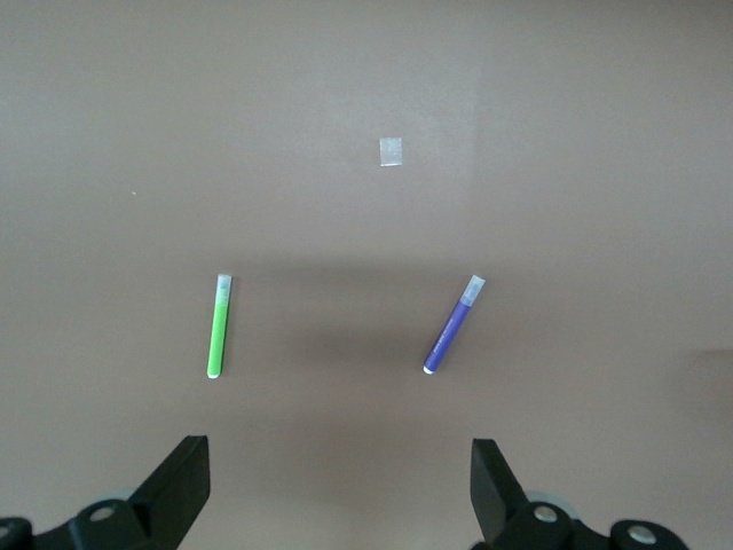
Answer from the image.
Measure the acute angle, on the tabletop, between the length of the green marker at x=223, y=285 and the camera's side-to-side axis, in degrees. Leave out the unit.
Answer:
79
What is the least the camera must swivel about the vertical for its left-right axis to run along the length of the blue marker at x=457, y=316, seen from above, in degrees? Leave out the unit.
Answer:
64
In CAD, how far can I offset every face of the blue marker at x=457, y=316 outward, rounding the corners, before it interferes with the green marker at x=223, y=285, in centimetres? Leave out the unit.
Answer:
25.3
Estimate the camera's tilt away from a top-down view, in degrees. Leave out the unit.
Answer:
13
